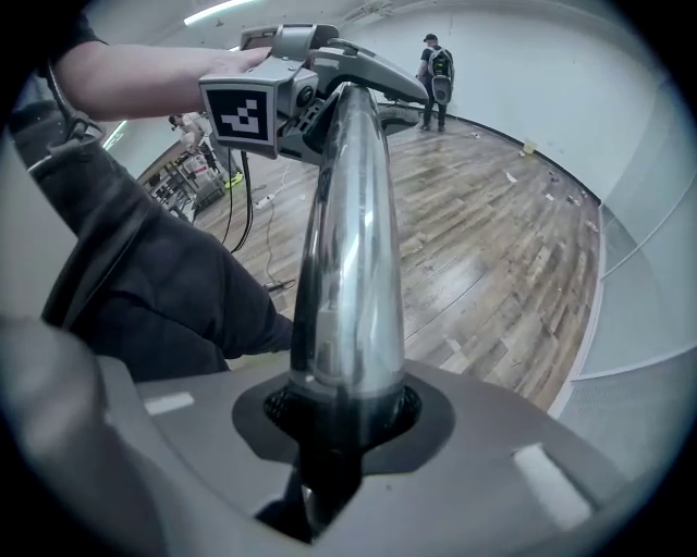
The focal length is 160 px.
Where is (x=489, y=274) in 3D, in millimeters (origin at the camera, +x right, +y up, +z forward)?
(874, 4, 840)

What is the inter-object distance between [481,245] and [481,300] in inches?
16.71

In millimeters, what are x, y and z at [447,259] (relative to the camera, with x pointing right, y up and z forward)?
(619, 99, 940)

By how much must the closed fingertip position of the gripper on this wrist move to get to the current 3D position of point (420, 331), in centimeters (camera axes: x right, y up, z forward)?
(37.5, -22.7, 66.1)

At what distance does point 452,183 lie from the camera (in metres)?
1.32

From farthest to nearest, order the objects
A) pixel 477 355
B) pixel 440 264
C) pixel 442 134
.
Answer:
pixel 442 134
pixel 440 264
pixel 477 355

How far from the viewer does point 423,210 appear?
1.18 metres

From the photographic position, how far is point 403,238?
107.2cm

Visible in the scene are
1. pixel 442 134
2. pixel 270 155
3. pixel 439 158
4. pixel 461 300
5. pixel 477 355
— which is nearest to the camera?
pixel 270 155

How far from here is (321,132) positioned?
4.47 inches

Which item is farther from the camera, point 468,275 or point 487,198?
point 487,198

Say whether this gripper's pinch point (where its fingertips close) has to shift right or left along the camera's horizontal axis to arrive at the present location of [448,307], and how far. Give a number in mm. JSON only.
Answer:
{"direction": "right", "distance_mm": 544}

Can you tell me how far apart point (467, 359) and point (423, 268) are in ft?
1.81

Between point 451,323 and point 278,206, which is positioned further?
point 278,206

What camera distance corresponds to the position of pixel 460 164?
4.878 ft

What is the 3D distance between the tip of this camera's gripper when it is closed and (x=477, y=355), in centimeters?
91.3

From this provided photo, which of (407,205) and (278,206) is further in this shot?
(278,206)

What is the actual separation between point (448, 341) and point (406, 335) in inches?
8.37

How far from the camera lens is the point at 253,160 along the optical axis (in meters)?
2.58

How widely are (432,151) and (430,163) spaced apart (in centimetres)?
40.7

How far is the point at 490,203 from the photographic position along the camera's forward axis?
3.699 ft

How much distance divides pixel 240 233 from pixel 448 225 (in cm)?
181.0

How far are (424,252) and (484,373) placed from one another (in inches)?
29.65

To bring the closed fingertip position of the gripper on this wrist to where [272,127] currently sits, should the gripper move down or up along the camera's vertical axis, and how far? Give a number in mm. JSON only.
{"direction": "up", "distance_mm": 166}

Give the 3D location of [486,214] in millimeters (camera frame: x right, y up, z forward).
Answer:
(1126, 492, 1073)

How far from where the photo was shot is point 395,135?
2.15m

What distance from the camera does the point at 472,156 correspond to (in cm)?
159.0
